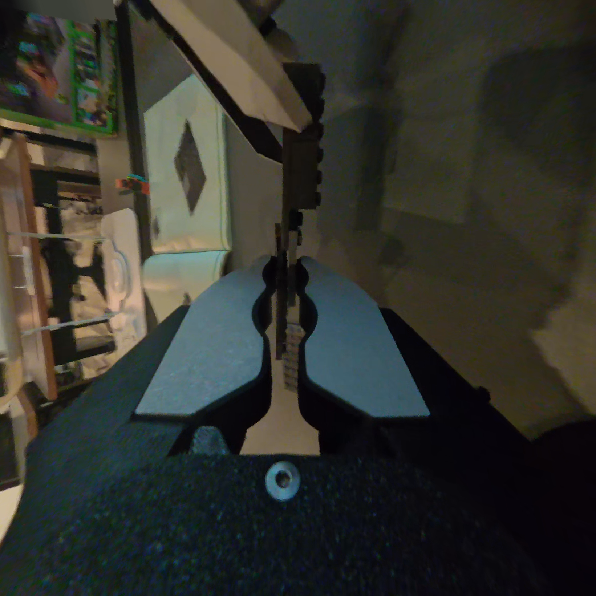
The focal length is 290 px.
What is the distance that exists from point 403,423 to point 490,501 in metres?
0.018

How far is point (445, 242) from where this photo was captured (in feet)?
0.598

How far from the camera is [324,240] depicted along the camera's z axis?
23.7 centimetres

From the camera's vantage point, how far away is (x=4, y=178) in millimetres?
1471

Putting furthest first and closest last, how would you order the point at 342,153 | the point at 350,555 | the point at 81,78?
the point at 81,78
the point at 342,153
the point at 350,555

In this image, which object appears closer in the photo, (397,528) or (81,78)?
(397,528)

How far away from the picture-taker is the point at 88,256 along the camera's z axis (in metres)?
2.841

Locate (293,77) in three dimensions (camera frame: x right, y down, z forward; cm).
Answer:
(-0.2, -7.6, 9.5)

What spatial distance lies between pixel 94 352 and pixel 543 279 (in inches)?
84.97

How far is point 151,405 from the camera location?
0.065 m

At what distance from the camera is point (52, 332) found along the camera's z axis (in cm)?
143.8

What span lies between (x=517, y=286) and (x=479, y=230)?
36 mm

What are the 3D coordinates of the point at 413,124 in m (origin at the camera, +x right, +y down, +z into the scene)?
(0.073, -0.112, 0.181)

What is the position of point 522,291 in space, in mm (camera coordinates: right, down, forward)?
(122, -5, 163)

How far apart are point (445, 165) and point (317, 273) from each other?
0.126 meters

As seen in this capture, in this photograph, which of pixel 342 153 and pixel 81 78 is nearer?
pixel 342 153

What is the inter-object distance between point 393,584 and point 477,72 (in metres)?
0.218

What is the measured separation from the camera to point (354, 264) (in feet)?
0.736

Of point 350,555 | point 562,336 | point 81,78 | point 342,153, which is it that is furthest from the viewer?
point 81,78

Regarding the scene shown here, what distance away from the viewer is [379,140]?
0.196 metres

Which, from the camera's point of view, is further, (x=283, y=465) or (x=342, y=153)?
(x=342, y=153)

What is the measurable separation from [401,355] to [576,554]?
0.166m

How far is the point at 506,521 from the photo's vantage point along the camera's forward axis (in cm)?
5.2
